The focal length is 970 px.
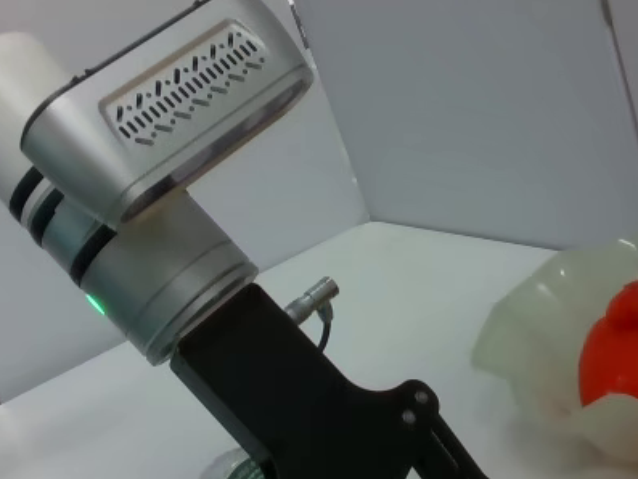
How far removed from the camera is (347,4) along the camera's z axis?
2.830ft

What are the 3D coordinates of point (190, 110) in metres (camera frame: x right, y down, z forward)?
(-0.041, -0.041, 0.313)

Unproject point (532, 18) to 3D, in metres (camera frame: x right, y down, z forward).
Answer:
(0.144, -0.148, 0.666)

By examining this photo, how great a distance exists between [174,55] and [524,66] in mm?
427

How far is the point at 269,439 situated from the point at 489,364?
0.19 metres

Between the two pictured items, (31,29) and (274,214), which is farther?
(274,214)

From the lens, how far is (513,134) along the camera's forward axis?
2.426 feet

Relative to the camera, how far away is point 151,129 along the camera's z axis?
1.019ft

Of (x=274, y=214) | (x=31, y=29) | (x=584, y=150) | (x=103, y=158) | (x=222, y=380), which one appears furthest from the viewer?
(x=274, y=214)

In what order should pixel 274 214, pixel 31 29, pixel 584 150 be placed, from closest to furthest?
pixel 584 150, pixel 31 29, pixel 274 214

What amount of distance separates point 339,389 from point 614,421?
138mm

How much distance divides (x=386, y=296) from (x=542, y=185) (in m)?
0.15

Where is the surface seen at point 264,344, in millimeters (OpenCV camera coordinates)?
(-20, 39, 355)

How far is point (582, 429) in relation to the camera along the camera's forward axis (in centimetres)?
42.8

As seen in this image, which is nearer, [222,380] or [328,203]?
[222,380]

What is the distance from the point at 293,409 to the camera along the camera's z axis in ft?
1.14

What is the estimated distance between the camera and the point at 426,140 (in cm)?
84.8

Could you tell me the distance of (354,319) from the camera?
2.513ft

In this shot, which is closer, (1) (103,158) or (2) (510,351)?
(1) (103,158)

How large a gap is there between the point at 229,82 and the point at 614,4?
1.179 feet

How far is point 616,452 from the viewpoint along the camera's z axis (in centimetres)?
44.7

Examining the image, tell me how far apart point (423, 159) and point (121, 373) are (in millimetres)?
324

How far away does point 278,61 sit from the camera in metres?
0.32
